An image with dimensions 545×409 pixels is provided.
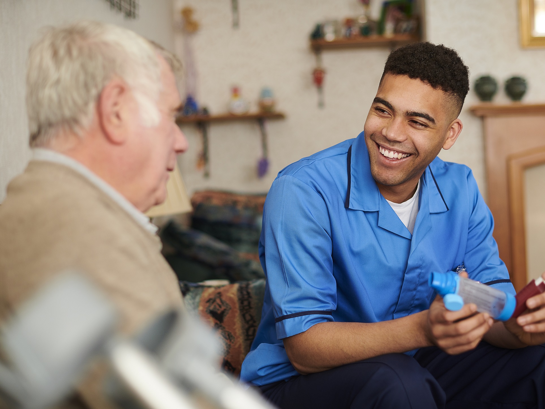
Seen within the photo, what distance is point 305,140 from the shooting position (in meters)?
3.56

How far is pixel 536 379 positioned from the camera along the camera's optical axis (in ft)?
3.81

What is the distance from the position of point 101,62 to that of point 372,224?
2.62 feet

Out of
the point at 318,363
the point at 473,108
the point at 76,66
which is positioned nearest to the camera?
the point at 76,66

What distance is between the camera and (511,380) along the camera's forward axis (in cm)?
121

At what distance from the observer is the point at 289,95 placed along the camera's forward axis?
3.54 m

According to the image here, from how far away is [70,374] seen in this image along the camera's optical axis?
0.36 meters

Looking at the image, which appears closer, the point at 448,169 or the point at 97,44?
the point at 97,44

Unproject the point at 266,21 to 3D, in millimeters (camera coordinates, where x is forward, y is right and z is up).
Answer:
(3527, -46, 1350)

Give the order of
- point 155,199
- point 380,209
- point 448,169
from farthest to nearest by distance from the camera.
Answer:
1. point 448,169
2. point 380,209
3. point 155,199

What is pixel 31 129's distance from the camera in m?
0.71

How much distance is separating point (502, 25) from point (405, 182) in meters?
2.15

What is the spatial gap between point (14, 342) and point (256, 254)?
8.94 feet

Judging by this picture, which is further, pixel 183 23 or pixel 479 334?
pixel 183 23

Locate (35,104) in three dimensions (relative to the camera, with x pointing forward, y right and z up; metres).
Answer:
(0.69, -0.34, 0.15)

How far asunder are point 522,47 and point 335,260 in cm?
245

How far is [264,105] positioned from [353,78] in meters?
0.68

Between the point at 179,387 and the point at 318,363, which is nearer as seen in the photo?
the point at 179,387

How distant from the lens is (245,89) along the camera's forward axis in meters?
3.57

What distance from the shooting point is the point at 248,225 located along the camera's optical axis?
3068 millimetres

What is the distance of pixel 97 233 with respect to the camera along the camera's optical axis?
55cm

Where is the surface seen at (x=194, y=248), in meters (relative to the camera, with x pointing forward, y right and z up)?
(2.60, -0.42, -0.24)

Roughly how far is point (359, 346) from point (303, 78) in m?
2.80
